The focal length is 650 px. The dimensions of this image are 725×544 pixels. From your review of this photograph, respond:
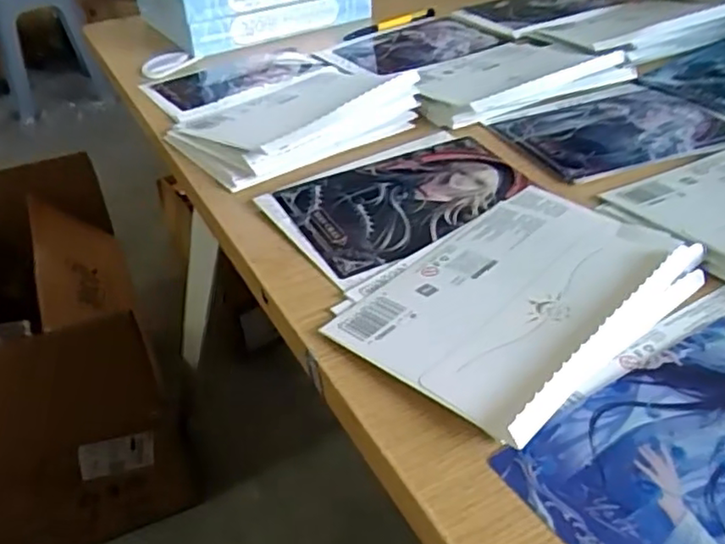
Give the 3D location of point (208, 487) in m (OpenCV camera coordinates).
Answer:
(-0.265, 0.371, 1.110)

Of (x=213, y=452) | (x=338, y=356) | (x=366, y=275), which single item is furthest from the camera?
(x=213, y=452)

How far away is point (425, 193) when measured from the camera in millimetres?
471

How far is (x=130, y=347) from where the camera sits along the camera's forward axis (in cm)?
85.3

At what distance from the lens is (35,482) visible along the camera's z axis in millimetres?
918

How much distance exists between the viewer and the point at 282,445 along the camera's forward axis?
1.176m

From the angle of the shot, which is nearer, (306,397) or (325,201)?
(325,201)

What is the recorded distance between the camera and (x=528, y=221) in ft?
1.428

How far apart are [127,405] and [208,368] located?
0.317 m

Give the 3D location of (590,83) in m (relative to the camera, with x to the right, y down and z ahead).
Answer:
(0.205, -0.170, 0.599)

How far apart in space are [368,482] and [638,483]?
910mm

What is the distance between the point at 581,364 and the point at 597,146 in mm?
269

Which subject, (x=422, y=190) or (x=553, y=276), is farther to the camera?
(x=422, y=190)

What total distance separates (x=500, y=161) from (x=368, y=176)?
0.106 m

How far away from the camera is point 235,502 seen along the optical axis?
3.626ft

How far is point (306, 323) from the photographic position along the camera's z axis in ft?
1.202

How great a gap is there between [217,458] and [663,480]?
38.15 inches

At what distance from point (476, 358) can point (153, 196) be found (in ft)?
4.419

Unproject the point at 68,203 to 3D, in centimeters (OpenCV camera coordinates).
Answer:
(-56.3, -13.1, 121.8)

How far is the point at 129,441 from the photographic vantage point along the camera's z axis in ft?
3.085

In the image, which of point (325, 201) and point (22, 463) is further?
point (22, 463)

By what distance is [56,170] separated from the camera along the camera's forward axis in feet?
3.897

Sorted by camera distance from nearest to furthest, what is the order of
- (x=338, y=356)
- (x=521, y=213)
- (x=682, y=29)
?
1. (x=338, y=356)
2. (x=521, y=213)
3. (x=682, y=29)
